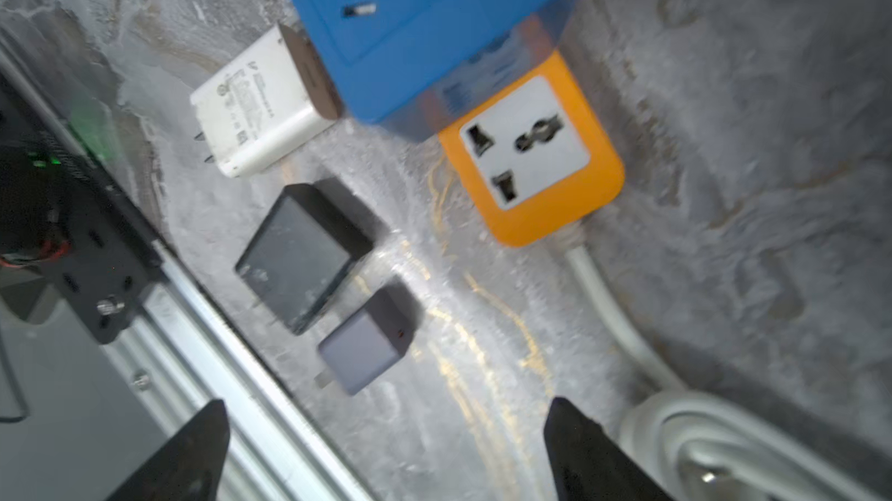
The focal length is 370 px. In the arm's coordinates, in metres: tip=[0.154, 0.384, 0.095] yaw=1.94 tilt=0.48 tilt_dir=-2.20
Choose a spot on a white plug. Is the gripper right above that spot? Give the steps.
White plug: at (261, 106)
Spot straight below the gripper: (444, 312)
Offset right in the picture ≈ -0.081 m
Offset up in the picture ≈ 0.092 m
Picture right, in the arm's axes = (cos(yaw), sin(yaw)) = (cos(1.94), sin(1.94)) = (-0.361, 0.933)
Picture up, in the arm's axes = (-sin(yaw), cos(yaw)) = (-0.933, -0.361)
Move = offset right × picture right + offset up × picture up = -0.081 × (-0.361, 0.933) + 0.092 × (-0.933, -0.361) = (-0.057, -0.109) m
New position = tip + move = (0.154, 0.384) + (-0.057, -0.109) = (0.097, 0.275) m
Distance to move = √((-0.057)² + (-0.109)²) = 0.123 m
Lined up (within 0.02 m)? 0.123 ≥ 0.02, so no
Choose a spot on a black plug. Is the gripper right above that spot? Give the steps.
Black plug: at (305, 254)
Spot straight below the gripper: (444, 312)
Offset right in the picture ≈ -0.061 m
Offset up in the picture ≈ 0.029 m
Picture right, in the arm's axes = (cos(yaw), sin(yaw)) = (cos(1.94), sin(1.94)) = (-0.361, 0.933)
Picture up, in the arm's axes = (-sin(yaw), cos(yaw)) = (-0.933, -0.361)
Move = offset right × picture right + offset up × picture up = -0.061 × (-0.361, 0.933) + 0.029 × (-0.933, -0.361) = (-0.005, -0.067) m
New position = tip + move = (0.154, 0.384) + (-0.005, -0.067) = (0.149, 0.317) m
Distance to move = √((-0.005)² + (-0.067)²) = 0.067 m
Lined up (within 0.02 m)? 0.067 ≥ 0.02, so no
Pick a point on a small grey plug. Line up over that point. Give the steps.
Small grey plug: at (367, 340)
Spot straight below the gripper: (444, 312)
Offset right in the picture ≈ -0.030 m
Offset up in the picture ≈ -0.006 m
Picture right, in the arm's axes = (cos(yaw), sin(yaw)) = (cos(1.94), sin(1.94)) = (-0.361, 0.933)
Picture up, in the arm's axes = (-sin(yaw), cos(yaw)) = (-0.933, -0.361)
Move = offset right × picture right + offset up × picture up = -0.030 × (-0.361, 0.933) + (-0.006) × (-0.933, -0.361) = (0.016, -0.026) m
New position = tip + move = (0.154, 0.384) + (0.016, -0.026) = (0.170, 0.358) m
Distance to move = √(0.016² + (-0.026)²) = 0.031 m
Lined up already (within 0.02 m)? 0.031 ≥ 0.02, so no
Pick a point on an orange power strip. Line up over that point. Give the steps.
Orange power strip: at (530, 157)
Spot straight below the gripper: (444, 312)
Offset right in the picture ≈ 0.035 m
Offset up in the picture ≈ 0.067 m
Picture right, in the arm's axes = (cos(yaw), sin(yaw)) = (cos(1.94), sin(1.94)) = (-0.361, 0.933)
Picture up, in the arm's axes = (-sin(yaw), cos(yaw)) = (-0.933, -0.361)
Move = offset right × picture right + offset up × picture up = 0.035 × (-0.361, 0.933) + 0.067 × (-0.933, -0.361) = (-0.075, 0.008) m
New position = tip + move = (0.154, 0.384) + (-0.075, 0.008) = (0.079, 0.392) m
Distance to move = √((-0.075)² + 0.008²) = 0.075 m
Lined up already (within 0.02 m)? 0.075 ≥ 0.02, so no
